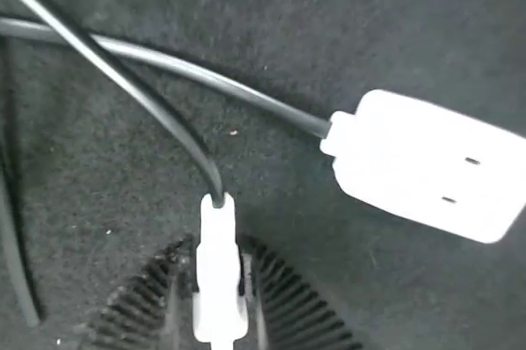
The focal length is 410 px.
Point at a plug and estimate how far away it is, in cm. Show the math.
Pixel: (219, 270)
Endpoints: (196, 273), (241, 273)
Span in pixels = 241 - 196 = 45 px
Actual span: about 1.3 cm
Distance from the camera = focal length * actual span / span in pixels = 410 * 1.3 / 45 = 11.8 cm
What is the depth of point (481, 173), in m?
0.114
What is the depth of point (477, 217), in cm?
11.8
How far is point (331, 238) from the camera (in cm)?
13.9
